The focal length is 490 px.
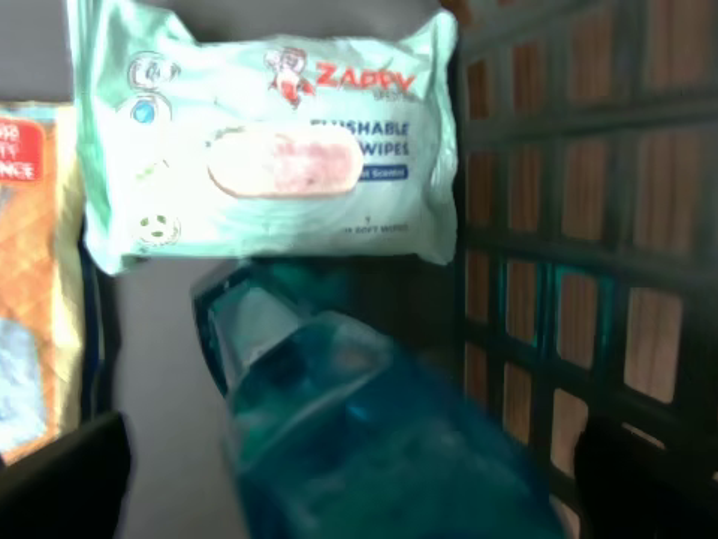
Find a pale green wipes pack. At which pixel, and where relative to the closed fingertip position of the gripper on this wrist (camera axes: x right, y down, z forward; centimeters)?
[265,142], offset (-2.3, -7.0, 4.2)

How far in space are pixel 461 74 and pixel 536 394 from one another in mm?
108

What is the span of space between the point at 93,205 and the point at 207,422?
0.087 m

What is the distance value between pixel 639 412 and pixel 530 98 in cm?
8.8

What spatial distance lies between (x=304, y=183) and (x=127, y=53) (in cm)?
5.7

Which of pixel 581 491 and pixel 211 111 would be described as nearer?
pixel 581 491

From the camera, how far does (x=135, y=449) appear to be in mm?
171

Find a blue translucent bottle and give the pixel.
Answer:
[368,412]

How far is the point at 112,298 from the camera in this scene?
16.1 centimetres

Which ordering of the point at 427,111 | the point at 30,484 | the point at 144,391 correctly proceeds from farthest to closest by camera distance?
the point at 144,391 → the point at 427,111 → the point at 30,484

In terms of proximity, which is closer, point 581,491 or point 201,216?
point 581,491

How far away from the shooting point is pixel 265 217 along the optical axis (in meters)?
0.146

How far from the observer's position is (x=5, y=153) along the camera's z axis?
128mm

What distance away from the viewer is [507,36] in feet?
0.463

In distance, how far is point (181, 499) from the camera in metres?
0.178

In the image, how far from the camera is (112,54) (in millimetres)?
124

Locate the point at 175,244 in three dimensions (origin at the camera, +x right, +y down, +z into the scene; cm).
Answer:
(-5.5, -0.7, 14.4)

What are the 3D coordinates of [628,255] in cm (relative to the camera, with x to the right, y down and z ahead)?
(6.4, -0.3, 11.7)

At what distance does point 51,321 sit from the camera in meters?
0.139
